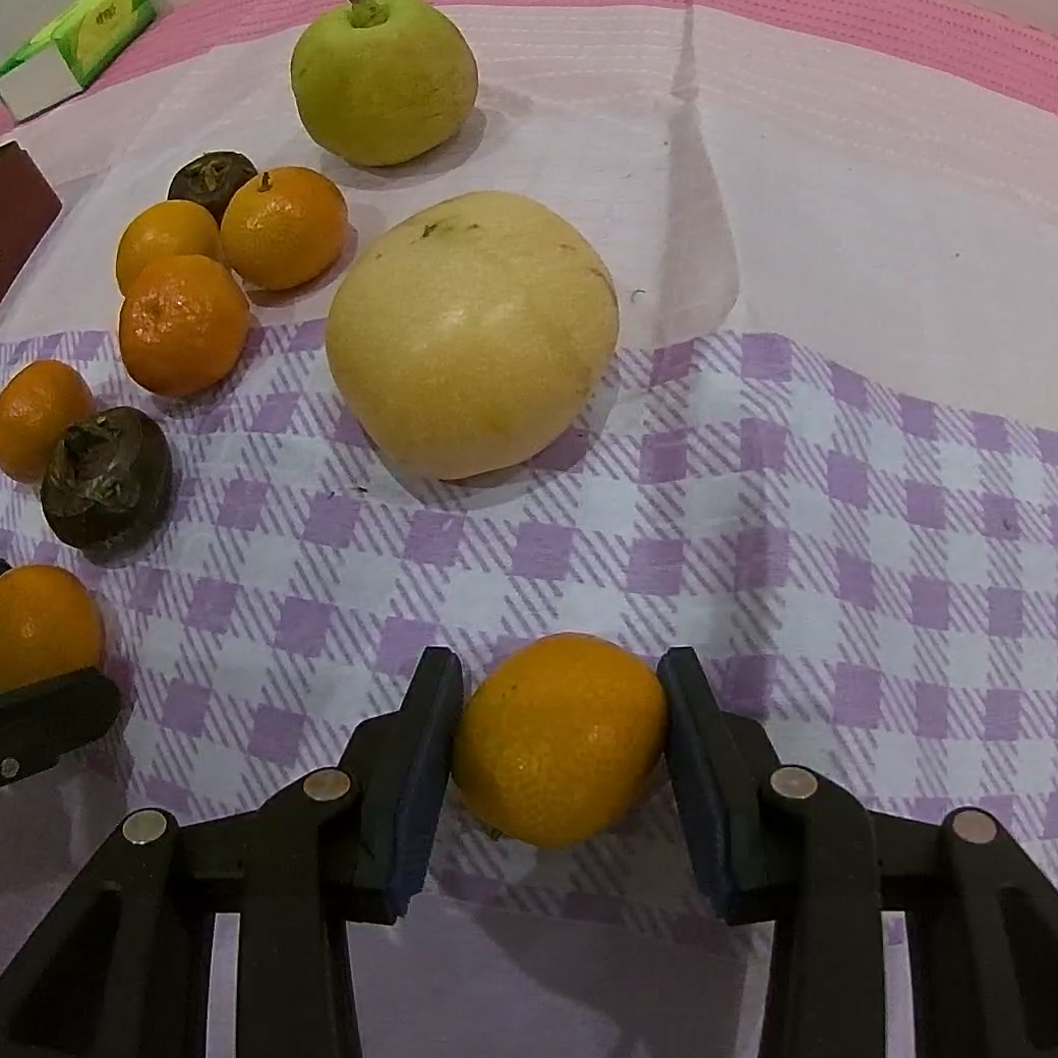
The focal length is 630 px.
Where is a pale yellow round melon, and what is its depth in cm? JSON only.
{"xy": [473, 327], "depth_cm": 11.2}
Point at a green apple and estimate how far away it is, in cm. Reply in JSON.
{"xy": [384, 74], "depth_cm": 15.7}
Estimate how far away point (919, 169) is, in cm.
19.3
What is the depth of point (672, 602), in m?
0.13
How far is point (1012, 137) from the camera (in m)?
0.21
